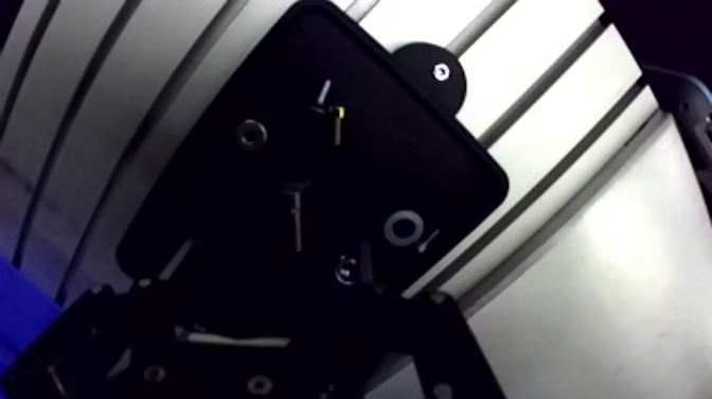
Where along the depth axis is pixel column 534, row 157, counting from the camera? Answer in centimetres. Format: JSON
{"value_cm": 22.2}

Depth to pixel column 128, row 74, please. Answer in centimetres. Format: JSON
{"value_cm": 19.2}

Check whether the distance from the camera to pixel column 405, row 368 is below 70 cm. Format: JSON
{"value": true}

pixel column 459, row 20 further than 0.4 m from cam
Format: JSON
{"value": false}

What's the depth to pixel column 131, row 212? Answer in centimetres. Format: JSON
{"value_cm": 23.0}

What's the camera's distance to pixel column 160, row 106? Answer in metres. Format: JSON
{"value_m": 0.206}

